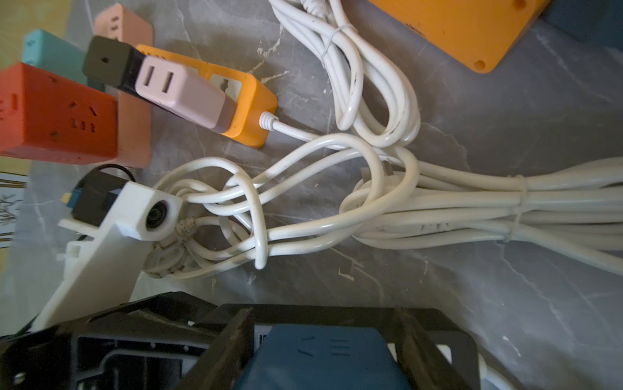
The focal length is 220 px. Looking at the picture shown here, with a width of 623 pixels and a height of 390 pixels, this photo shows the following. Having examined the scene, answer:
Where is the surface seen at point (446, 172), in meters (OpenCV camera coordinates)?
(0.078, -0.013, 0.131)

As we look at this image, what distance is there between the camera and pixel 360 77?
5.40 inches

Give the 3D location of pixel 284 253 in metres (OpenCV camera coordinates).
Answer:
(-0.021, 0.034, 0.139)

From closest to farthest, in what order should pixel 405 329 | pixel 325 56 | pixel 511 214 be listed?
pixel 405 329
pixel 511 214
pixel 325 56

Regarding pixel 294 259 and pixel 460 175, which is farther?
pixel 294 259

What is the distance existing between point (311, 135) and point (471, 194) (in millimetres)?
113

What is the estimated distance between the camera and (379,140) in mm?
132

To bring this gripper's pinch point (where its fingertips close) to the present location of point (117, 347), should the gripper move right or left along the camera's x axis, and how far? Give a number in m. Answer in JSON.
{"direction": "left", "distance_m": 0.089}

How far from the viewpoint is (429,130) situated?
154mm

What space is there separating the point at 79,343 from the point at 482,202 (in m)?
0.202

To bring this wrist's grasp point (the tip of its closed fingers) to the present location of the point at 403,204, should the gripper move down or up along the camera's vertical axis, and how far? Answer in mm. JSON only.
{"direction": "up", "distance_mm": 46}

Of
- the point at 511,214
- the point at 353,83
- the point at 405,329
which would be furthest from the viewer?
the point at 353,83

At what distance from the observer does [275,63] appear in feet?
0.653

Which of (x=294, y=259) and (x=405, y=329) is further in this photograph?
(x=294, y=259)

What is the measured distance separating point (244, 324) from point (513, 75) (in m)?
0.202

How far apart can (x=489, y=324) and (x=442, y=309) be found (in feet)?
0.086

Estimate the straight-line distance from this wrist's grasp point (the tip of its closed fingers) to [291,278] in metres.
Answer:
0.090

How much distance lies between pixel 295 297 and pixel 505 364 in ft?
0.462

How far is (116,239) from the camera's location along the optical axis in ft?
0.423

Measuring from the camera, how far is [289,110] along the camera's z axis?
0.626ft

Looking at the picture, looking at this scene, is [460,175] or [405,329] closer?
[405,329]

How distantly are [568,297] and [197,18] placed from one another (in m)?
0.377

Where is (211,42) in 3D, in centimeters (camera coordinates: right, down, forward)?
(-10.9, -14.8, 22.7)

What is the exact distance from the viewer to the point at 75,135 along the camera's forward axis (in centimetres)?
18.8

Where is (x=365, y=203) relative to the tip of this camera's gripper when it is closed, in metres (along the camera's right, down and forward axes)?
(0.026, -0.047, 0.024)

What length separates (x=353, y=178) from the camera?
0.554 feet

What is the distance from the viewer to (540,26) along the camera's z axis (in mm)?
136
